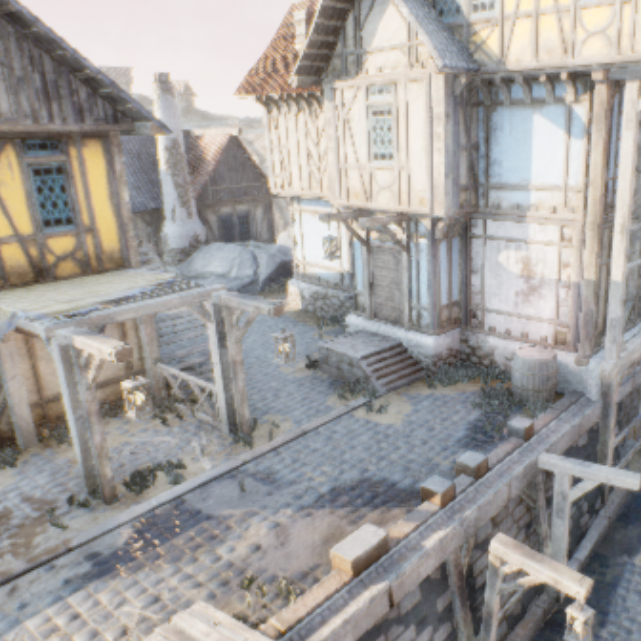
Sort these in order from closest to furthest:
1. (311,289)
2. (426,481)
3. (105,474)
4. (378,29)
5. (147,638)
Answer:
1. (147,638)
2. (426,481)
3. (105,474)
4. (378,29)
5. (311,289)

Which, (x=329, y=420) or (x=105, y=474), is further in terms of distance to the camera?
(x=329, y=420)

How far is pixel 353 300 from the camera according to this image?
17.0m

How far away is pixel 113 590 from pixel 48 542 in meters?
1.82

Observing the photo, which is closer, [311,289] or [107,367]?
[107,367]

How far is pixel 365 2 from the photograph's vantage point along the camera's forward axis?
14.3 m

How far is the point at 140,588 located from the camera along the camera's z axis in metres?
8.77

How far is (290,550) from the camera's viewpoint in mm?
9115

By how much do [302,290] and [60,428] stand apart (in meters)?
9.53

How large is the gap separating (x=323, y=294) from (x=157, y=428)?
8293 mm

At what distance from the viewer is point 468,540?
9.59 metres

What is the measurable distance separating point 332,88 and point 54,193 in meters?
6.74

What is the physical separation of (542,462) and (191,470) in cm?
639

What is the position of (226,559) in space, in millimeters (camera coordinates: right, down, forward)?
(-1267, 3440, 9107)

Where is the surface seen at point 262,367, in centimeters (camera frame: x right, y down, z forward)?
(-138, 124, 1659)

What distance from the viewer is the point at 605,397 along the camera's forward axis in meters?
12.5

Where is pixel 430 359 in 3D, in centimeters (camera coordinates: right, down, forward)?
(277, 97, 1478)

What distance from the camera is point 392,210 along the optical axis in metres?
14.7

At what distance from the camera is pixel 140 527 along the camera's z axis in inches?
400

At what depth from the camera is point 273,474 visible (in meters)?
11.3

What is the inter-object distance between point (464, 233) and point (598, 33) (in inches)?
209

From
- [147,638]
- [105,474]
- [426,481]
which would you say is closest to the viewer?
[147,638]

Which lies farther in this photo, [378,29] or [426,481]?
[378,29]
